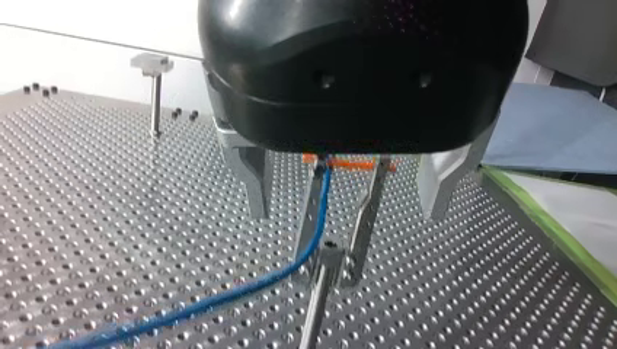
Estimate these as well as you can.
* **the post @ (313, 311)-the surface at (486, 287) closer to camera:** post @ (313, 311)
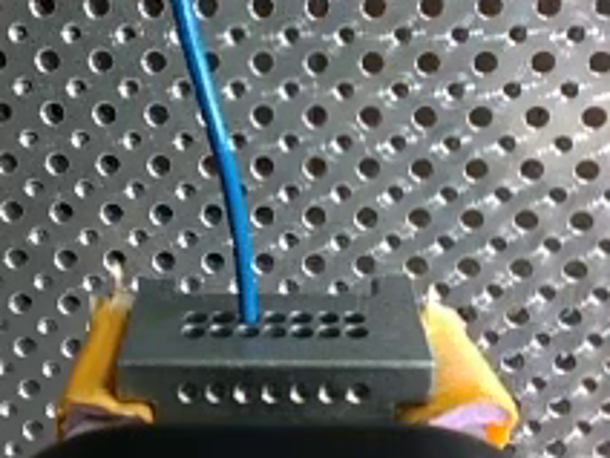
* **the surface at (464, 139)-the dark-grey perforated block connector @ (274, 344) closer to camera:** dark-grey perforated block connector @ (274, 344)
